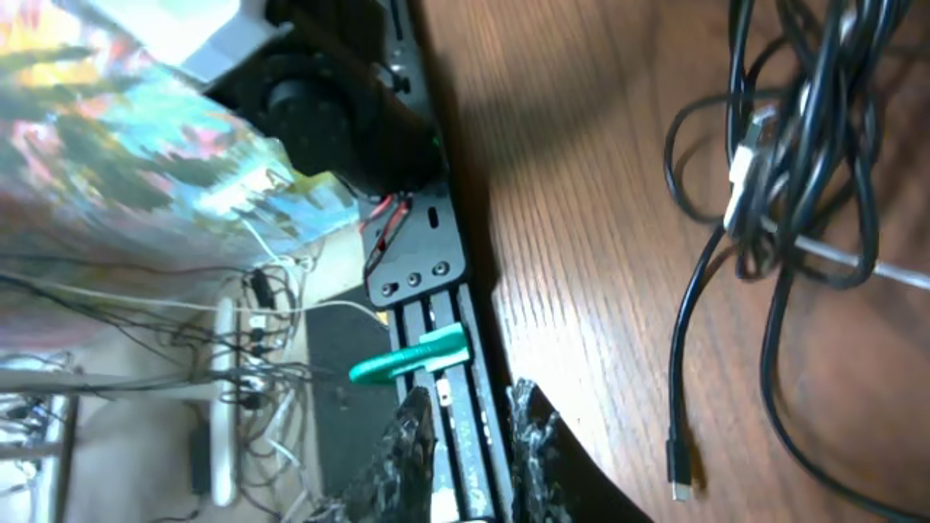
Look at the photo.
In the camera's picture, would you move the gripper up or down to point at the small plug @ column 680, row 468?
Down

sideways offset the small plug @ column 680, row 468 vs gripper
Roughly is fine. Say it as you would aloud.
Right four inches

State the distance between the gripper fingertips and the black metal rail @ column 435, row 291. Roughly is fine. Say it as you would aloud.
Eight inches

